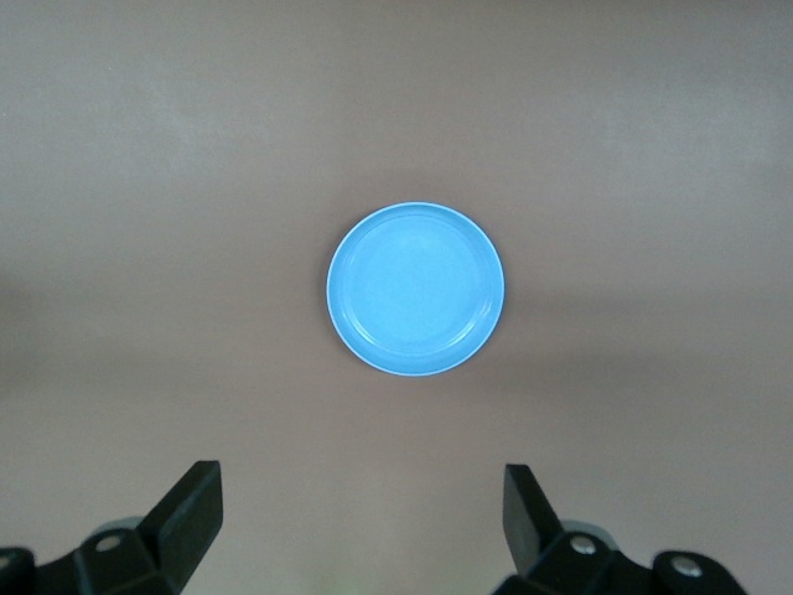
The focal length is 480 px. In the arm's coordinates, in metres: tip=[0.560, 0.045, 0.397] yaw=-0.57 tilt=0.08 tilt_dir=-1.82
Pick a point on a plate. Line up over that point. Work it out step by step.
Plate: pixel (416, 273)
Going straight down, the gripper lands at: (377, 285)
Gap right in the picture ≈ 0.046 m
Gap up in the picture ≈ 0.014 m
Picture right, in the arm's axes = (cos(yaw), sin(yaw)) = (cos(-0.57), sin(-0.57)) = (0.842, -0.540)
Picture up, in the arm's axes = (-sin(yaw), cos(yaw)) = (0.540, 0.842)
Move = gap right × picture right + gap up × picture up = 0.046 × (0.842, -0.540) + 0.014 × (0.540, 0.842) = (0.046, -0.013) m
New position = tip + move = (0.560, 0.045) + (0.046, -0.013) = (0.606, 0.032) m
Length of the move = √(0.046² + (-0.013)²) = 0.048 m
Lined up already (within 0.02 m)? 0.048 ≥ 0.02, so no
